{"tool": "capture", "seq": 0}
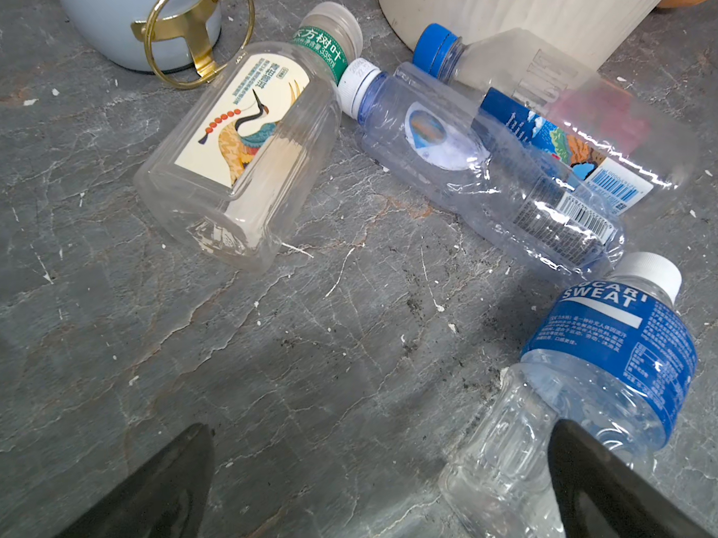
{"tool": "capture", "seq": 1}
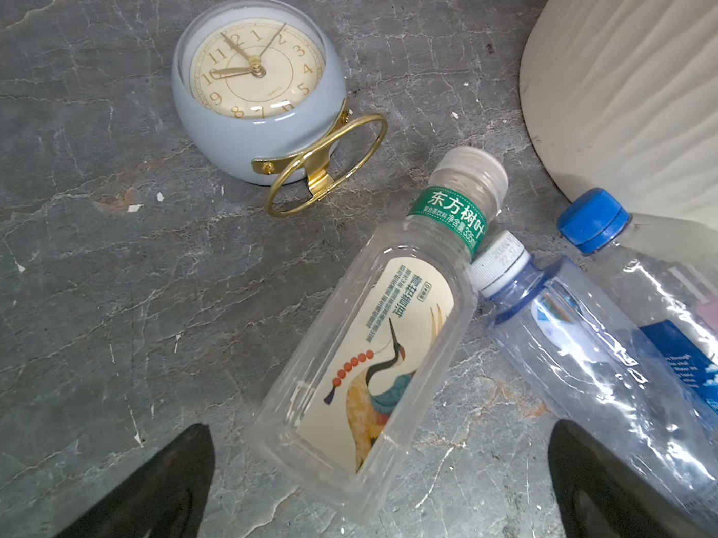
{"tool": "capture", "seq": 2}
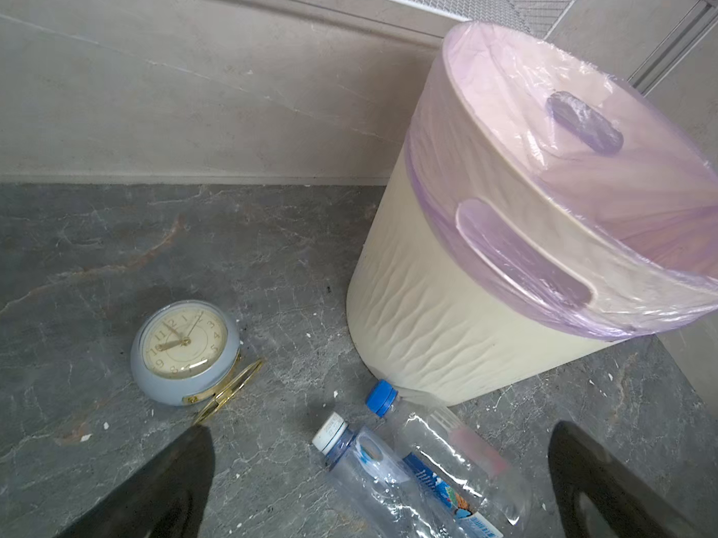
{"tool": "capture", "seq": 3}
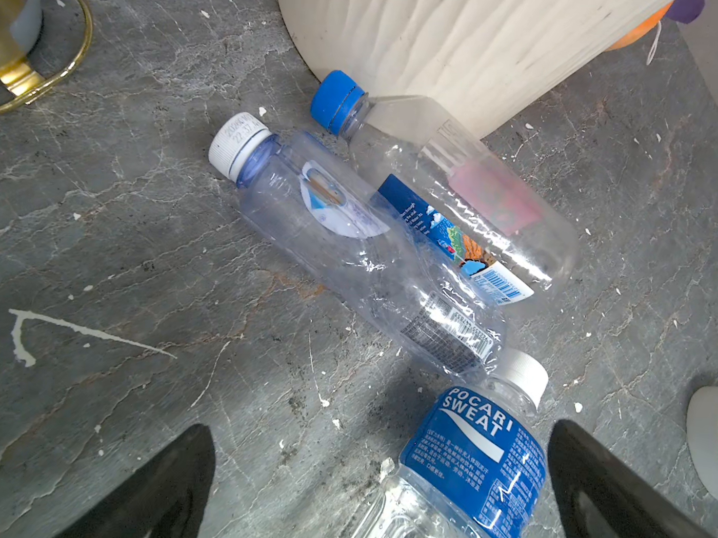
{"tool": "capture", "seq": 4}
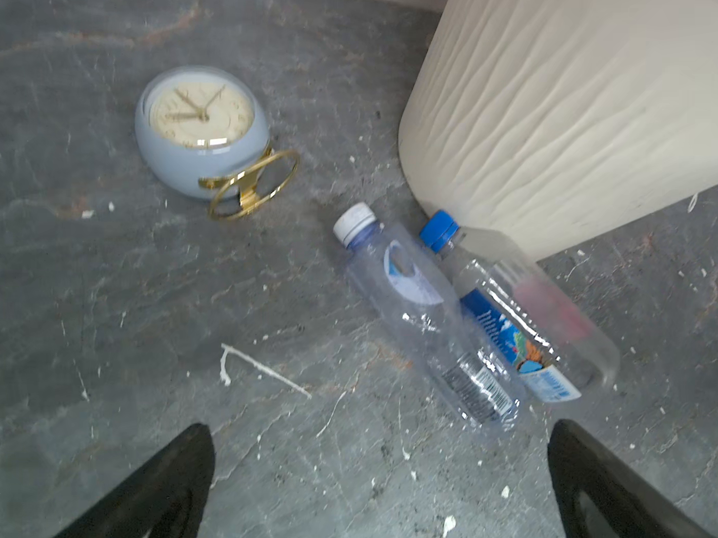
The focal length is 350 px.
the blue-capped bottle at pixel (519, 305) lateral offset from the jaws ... right: 104 mm
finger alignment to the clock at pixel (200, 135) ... left: 120 mm, up: 48 mm
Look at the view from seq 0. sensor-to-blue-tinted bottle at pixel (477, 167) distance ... 185 mm
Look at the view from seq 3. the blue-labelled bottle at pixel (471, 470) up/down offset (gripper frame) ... down: 65 mm
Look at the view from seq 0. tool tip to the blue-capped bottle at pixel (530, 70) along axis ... 166 mm
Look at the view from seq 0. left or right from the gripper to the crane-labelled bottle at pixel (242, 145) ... left
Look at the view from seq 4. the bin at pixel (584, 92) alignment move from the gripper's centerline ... right: 106 mm, up: 75 mm
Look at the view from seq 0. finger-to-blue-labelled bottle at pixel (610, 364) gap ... 104 mm
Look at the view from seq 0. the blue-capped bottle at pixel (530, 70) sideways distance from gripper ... right: 90 mm
